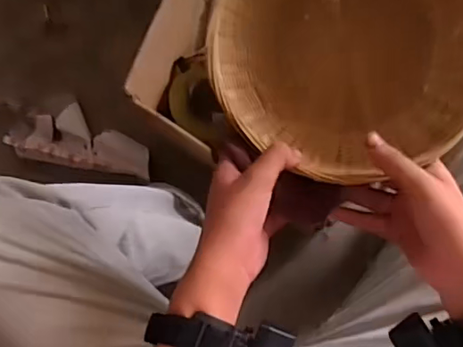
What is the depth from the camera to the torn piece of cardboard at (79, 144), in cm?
98.6
